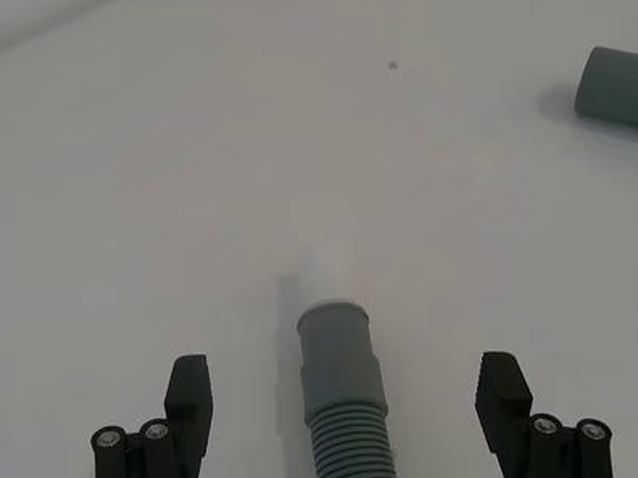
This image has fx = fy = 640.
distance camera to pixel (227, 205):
30.6 cm.
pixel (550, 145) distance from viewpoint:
32.5 cm.
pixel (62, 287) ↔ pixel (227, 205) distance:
8.4 cm.
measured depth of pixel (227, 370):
25.0 cm.
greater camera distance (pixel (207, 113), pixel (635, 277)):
Pixel (207, 113).
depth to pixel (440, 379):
24.2 cm.
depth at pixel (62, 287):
28.1 cm.
